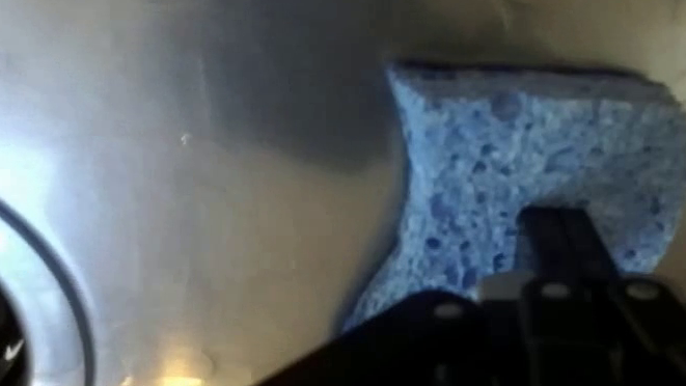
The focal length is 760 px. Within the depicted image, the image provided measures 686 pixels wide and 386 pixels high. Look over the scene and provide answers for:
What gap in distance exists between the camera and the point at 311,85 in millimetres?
162

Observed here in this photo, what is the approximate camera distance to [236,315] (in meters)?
0.185

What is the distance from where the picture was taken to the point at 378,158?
17.1 cm

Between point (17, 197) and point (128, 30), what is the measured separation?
0.043 meters

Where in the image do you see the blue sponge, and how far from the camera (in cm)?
(543,153), 16.1 cm

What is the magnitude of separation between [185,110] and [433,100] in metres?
0.051

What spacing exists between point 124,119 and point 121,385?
0.225ft

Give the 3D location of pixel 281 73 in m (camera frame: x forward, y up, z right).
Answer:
(0.159, 0.025, -0.012)

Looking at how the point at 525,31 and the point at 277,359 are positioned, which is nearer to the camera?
the point at 525,31

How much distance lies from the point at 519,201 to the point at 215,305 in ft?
0.246

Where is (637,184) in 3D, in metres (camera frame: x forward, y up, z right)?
(0.167, 0.002, 0.067)

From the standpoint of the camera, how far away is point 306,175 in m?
0.171

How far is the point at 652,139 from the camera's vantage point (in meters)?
0.163

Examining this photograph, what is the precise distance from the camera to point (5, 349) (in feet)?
0.709

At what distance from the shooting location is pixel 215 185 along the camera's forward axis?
16.9 centimetres

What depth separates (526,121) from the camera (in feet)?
0.518
